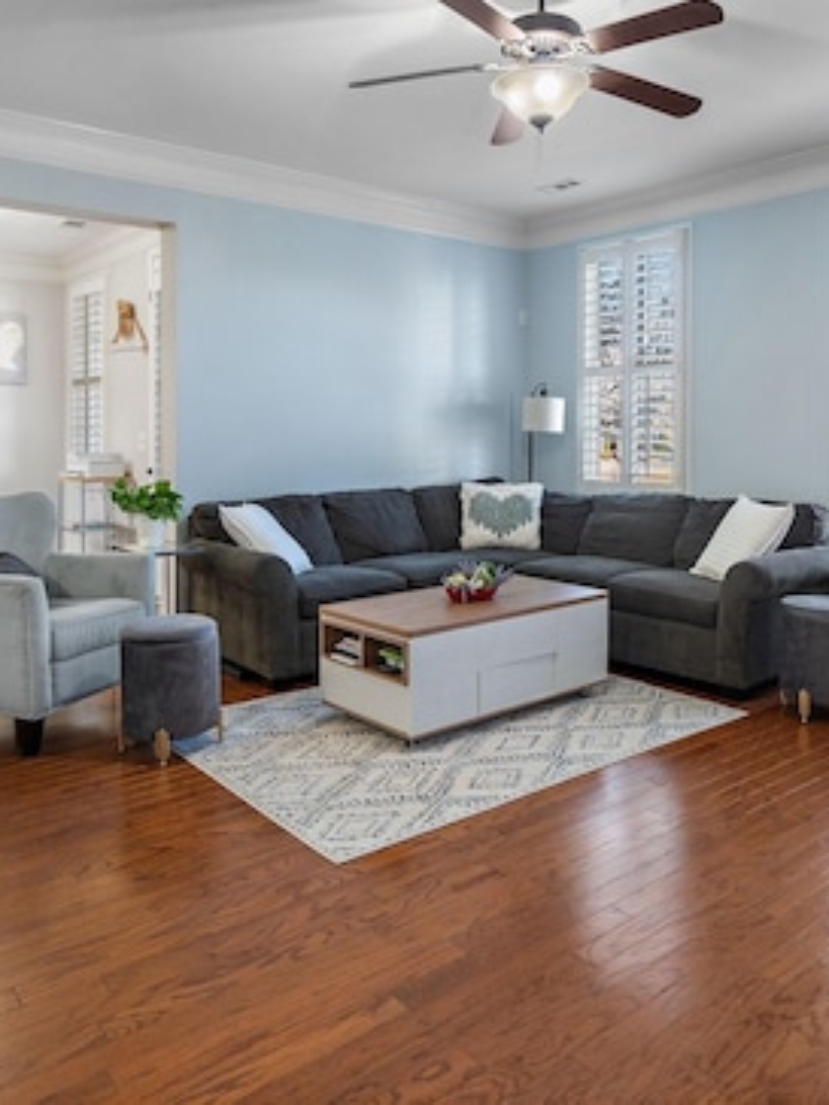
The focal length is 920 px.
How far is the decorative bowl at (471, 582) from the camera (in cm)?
414.1
